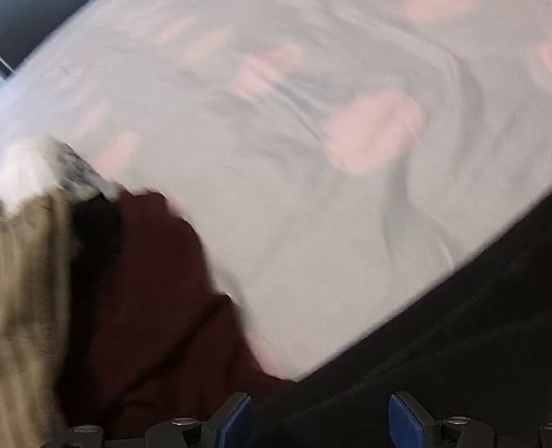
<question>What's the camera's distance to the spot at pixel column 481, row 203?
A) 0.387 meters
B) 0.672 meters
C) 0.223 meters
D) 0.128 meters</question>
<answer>C</answer>
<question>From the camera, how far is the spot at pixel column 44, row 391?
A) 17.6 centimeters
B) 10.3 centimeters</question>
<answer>A</answer>
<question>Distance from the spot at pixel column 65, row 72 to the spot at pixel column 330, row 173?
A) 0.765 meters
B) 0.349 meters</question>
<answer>A</answer>
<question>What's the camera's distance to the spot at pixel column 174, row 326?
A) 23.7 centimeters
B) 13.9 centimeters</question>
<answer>A</answer>
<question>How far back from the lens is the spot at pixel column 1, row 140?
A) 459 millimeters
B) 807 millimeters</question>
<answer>B</answer>
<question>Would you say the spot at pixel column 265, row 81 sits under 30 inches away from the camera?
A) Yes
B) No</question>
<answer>A</answer>
